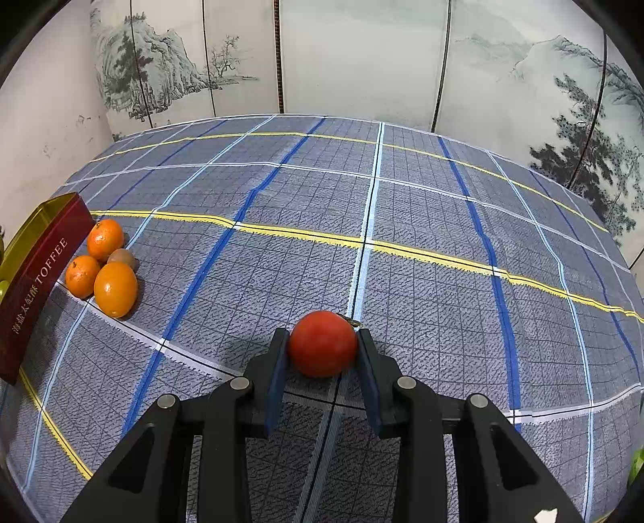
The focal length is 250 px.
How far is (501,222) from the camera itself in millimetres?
200

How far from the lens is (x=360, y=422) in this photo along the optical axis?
100 mm

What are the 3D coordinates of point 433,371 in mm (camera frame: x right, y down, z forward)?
(61, 52, 115)

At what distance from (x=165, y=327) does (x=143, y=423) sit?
0.091 m

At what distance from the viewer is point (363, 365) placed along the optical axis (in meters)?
0.092

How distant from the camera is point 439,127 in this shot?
1.953 feet

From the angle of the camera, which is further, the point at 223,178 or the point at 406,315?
the point at 223,178

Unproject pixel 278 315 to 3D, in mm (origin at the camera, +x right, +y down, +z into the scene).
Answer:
(-23, 24, 138)

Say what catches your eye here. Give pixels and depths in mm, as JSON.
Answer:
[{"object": "round red tomato", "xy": [323, 343], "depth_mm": 100}, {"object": "brown kiwi", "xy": [123, 258], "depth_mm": 144}]

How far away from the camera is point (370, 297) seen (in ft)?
0.480

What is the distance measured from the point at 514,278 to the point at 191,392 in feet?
0.770

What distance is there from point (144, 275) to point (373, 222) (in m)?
0.186

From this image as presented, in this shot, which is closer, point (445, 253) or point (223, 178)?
point (445, 253)

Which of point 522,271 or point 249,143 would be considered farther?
point 249,143

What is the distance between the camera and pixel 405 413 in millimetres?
66

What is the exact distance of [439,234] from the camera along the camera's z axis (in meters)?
0.183

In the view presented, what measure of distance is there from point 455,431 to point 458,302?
0.322 ft

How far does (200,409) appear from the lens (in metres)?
0.067
